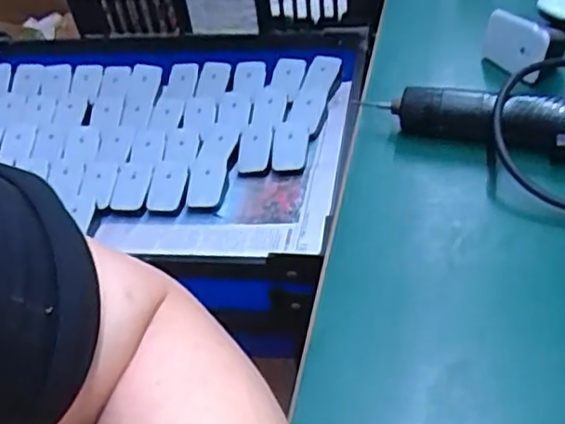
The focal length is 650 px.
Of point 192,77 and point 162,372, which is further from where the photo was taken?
point 192,77

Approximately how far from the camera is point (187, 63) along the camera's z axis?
3.135 ft

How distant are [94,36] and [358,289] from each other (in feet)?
2.41

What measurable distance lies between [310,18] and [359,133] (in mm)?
837

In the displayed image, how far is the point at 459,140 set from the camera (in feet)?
1.62

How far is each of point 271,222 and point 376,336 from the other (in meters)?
0.39

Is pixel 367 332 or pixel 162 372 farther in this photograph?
pixel 367 332

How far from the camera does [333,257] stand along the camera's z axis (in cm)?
42.8

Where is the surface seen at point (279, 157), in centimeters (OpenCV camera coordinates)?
(-0.3, -6.7, 81.2)

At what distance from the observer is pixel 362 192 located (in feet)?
1.56

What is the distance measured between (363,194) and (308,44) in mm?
496

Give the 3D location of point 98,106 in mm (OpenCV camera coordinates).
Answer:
(-264, -151, 975)

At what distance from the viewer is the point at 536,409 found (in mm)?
336

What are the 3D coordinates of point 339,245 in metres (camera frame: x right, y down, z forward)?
(0.039, 0.023, 0.439)

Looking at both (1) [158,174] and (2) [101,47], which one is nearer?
(1) [158,174]

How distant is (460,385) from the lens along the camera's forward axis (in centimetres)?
35.2

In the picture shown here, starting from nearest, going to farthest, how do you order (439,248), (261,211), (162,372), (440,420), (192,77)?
1. (162,372)
2. (440,420)
3. (439,248)
4. (261,211)
5. (192,77)

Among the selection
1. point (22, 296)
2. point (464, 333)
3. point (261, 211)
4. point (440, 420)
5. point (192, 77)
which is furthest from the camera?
point (192, 77)

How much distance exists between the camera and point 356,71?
0.89m

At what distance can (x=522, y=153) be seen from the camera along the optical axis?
469 mm

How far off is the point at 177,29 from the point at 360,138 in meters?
0.58

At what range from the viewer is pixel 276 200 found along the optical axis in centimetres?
79.2

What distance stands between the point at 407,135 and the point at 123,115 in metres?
0.53
